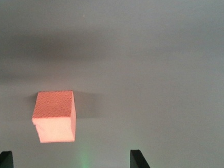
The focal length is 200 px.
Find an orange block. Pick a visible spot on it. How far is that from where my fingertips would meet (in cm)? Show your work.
Where the fingertips would meet: pixel (72, 153), depth ~ 16.4 cm
Orange block: pixel (54, 116), depth ~ 30.1 cm
Forward = object depth - fingertip depth = 30.1 - 16.4 = 13.7 cm
Right of the fingertips ~ -3.5 cm
Down from the fingertips ~ -0.6 cm
Distance = sqrt(forward**2 + right**2 + down**2) = sqrt(13.7**2 + (-3.5)**2 + (-0.6)**2) = 14.2 cm
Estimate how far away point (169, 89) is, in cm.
33.2
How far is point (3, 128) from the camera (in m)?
0.412
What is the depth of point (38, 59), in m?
0.299
